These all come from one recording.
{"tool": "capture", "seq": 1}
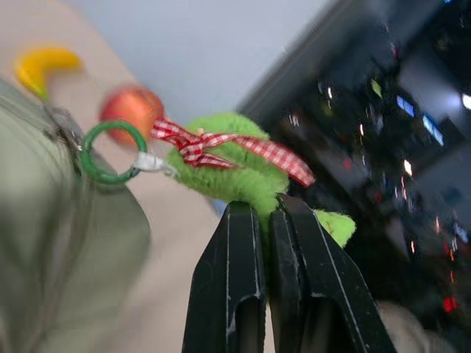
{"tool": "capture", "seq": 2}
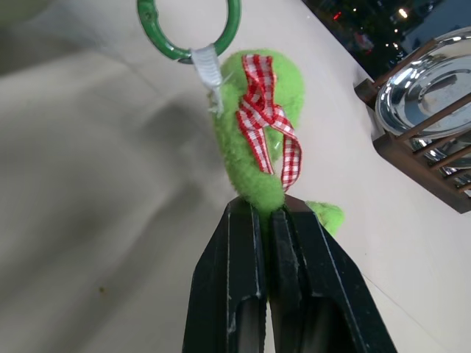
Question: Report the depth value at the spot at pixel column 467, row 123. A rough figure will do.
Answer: 13 inches

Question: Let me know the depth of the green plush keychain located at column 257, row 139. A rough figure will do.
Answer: 3 inches

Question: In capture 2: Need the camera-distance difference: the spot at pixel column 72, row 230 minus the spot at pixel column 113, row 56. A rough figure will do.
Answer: -2 inches

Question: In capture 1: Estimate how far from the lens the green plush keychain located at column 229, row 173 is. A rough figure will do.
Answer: 4 inches

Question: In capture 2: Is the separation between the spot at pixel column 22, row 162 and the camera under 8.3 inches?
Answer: yes

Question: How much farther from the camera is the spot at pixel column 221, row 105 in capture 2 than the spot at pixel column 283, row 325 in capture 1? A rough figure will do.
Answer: 1 inch

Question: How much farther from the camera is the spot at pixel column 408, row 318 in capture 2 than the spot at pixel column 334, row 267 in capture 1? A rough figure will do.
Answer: 6 inches

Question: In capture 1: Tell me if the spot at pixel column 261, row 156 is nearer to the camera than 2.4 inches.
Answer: no

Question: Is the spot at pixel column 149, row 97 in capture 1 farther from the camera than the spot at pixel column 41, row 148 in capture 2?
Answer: yes

